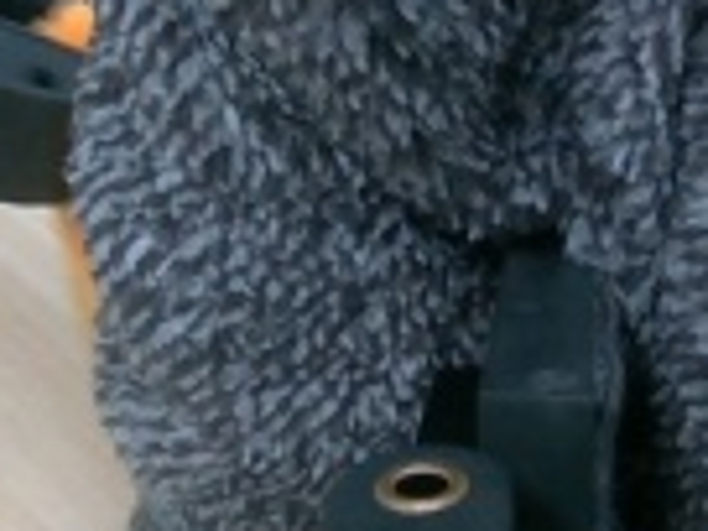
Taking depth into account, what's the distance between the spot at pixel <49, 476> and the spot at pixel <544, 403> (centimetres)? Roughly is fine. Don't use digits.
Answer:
Eighteen centimetres
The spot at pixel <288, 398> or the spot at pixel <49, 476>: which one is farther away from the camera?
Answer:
The spot at pixel <49, 476>
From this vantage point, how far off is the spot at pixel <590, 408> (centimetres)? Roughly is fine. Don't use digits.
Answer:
Seven centimetres
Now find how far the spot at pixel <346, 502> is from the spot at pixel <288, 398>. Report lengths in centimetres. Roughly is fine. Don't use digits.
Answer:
Two centimetres
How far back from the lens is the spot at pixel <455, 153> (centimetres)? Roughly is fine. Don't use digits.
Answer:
Eight centimetres
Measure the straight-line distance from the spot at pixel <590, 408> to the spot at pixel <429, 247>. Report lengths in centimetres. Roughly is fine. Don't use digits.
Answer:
Two centimetres
